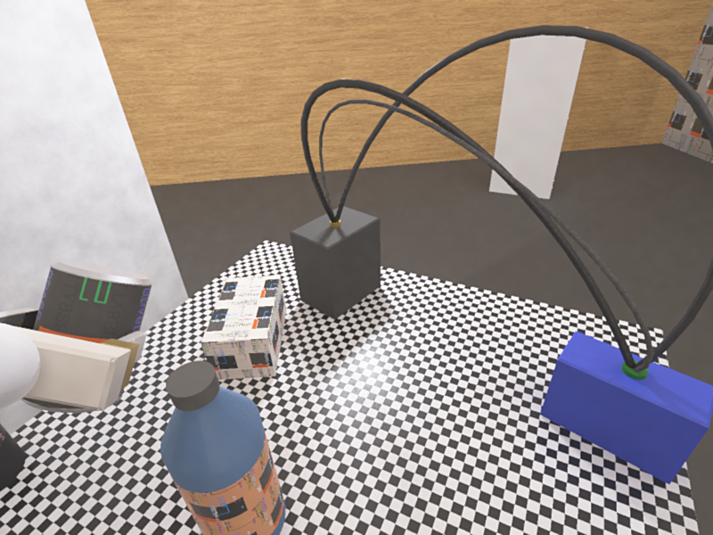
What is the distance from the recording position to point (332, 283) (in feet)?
1.76

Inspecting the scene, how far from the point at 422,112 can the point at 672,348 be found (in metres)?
1.59

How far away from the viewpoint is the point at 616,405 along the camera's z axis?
1.182 feet

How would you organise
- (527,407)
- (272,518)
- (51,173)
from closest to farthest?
1. (272,518)
2. (527,407)
3. (51,173)

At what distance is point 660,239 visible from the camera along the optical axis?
80.83 inches

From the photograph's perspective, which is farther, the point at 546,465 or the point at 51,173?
the point at 51,173

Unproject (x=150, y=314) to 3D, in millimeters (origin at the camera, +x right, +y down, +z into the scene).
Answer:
(-477, 108, 938)

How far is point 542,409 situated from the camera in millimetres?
420

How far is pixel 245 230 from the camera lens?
7.732 feet

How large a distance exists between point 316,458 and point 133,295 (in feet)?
0.75

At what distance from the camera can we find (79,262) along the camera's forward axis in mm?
346

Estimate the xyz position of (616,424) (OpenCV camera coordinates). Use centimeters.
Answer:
(23.7, 14.3, 36.9)

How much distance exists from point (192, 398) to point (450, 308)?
0.41m

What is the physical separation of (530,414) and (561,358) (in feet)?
0.28

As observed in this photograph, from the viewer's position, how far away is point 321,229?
545 mm

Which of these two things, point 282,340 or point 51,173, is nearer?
point 282,340

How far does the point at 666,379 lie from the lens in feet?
1.16

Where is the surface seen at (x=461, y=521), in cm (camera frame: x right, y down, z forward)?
(8.9, 21.6, 34.5)

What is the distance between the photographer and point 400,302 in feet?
1.96

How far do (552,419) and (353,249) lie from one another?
0.30m

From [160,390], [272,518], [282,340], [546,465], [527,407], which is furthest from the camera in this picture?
[282,340]

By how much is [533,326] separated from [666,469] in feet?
0.69
